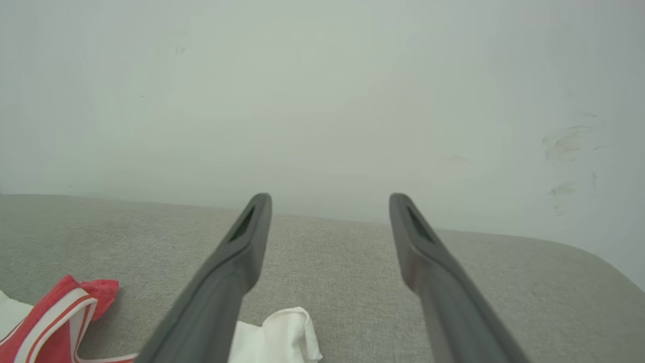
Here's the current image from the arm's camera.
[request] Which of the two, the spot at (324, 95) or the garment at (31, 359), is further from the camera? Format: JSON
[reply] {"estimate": "spot at (324, 95)"}
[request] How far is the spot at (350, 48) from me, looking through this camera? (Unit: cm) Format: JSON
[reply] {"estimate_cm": 52.9}
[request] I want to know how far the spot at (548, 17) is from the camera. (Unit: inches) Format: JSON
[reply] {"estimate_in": 18.4}
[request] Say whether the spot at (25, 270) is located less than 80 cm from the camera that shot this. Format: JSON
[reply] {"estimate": true}
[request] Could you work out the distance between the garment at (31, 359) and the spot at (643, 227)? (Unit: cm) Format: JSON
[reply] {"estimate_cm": 91.6}
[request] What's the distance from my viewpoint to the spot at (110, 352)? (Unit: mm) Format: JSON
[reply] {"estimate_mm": 234}
